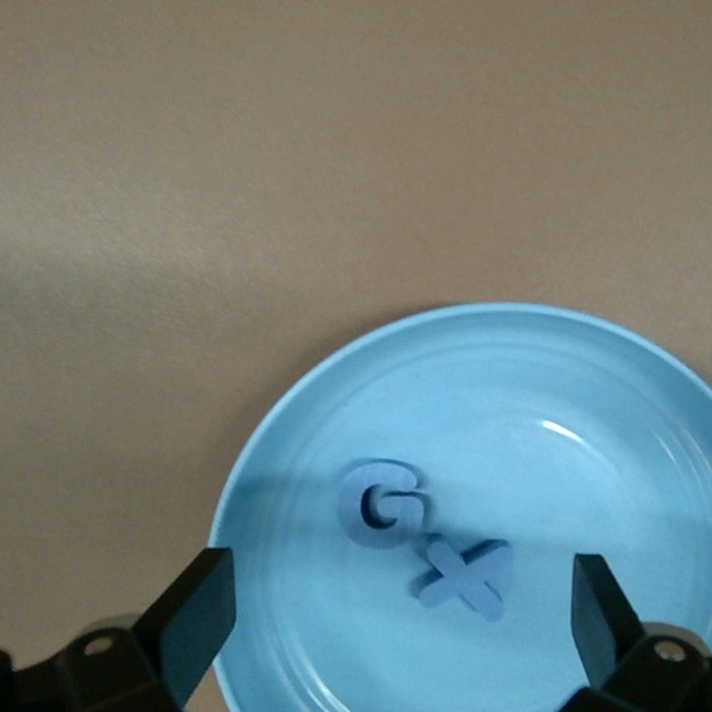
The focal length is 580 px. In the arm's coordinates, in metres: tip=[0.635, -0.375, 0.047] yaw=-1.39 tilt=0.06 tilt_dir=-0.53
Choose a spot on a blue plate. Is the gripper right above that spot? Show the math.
Blue plate: pixel (552, 433)
Going straight down, the gripper lands at: (407, 532)
Gap right in the picture ≈ 0.053 m
Gap up in the picture ≈ 0.033 m
Picture right, in the arm's axes = (cos(yaw), sin(yaw)) = (cos(-1.39), sin(-1.39)) = (0.180, -0.984)
Picture up, in the arm's axes = (-sin(yaw), cos(yaw)) = (0.984, 0.180)
Move = gap right × picture right + gap up × picture up = 0.053 × (0.180, -0.984) + 0.033 × (0.984, 0.180) = (0.042, -0.046) m
New position = tip + move = (0.635, -0.375) + (0.042, -0.046) = (0.677, -0.421) m
Length of the move = √(0.042² + (-0.046)²) = 0.062 m
Lined up (within 0.02 m)? 0.062 ≥ 0.02, so no
